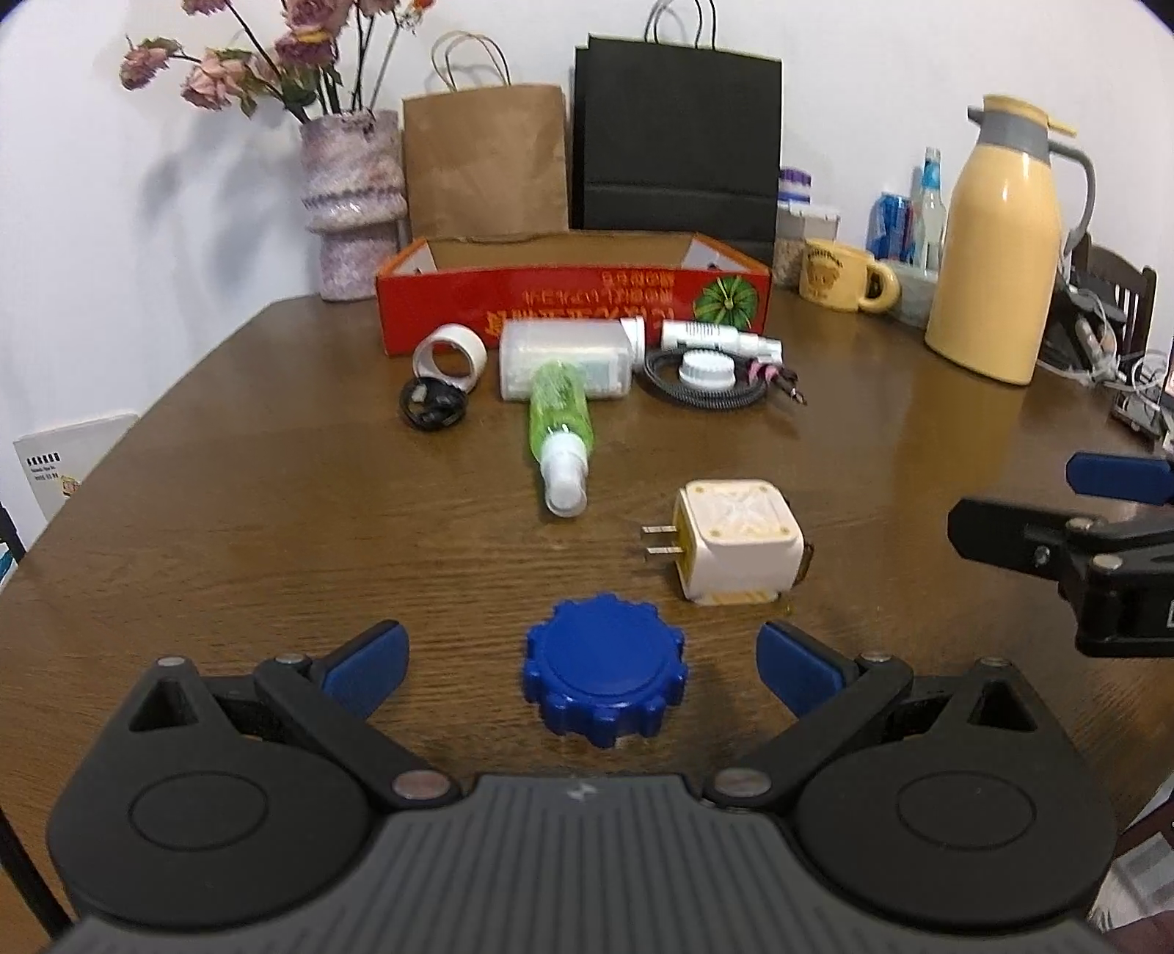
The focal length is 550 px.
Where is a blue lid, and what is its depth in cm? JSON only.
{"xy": [605, 671], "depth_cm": 16.0}
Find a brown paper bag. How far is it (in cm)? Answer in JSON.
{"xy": [483, 153], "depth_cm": 58.4}
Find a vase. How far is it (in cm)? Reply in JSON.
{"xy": [352, 153], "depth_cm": 50.4}
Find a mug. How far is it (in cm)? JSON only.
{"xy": [833, 279], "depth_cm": 60.6}
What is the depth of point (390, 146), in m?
0.54
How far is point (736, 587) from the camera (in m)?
0.20
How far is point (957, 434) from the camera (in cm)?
34.3
